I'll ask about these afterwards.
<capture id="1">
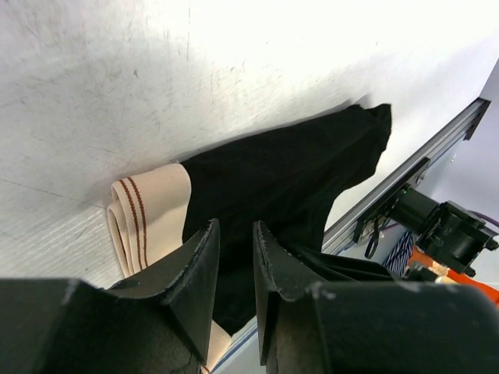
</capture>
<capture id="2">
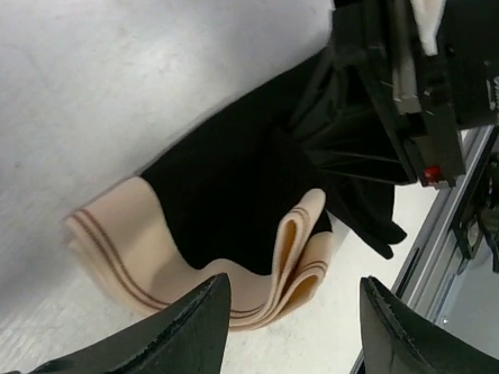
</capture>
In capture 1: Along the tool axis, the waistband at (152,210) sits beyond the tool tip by 0.9 cm.
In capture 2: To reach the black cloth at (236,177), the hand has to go left.
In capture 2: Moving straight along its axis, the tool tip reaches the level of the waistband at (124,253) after 2.8 cm.
